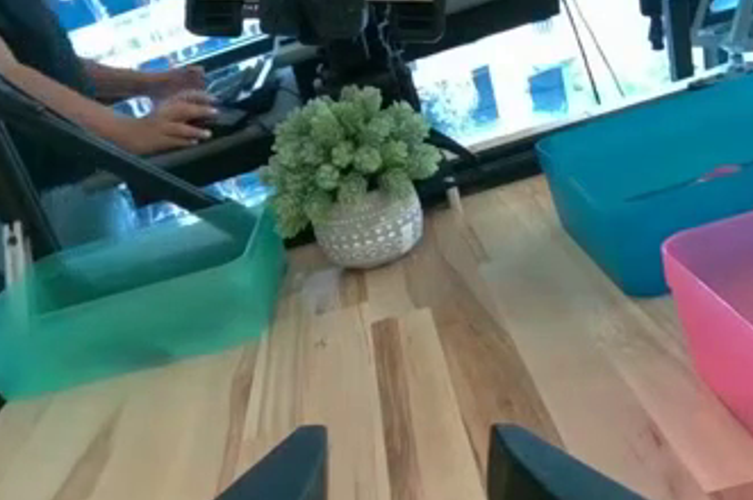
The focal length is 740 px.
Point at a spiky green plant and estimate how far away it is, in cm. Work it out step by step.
Pixel: (356, 153)
Edge pixels: (264, 181), (428, 124)
Apparent size = sqrt((428 - 264)^2 + (181 - 124)^2) = 174 px
Real size: about 14.1 cm
Depth = focal length * real size / apparent size = 740 * 14.1 / 174 = 60.0 cm
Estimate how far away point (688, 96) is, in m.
0.573
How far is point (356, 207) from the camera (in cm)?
58.7
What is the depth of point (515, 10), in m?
1.062
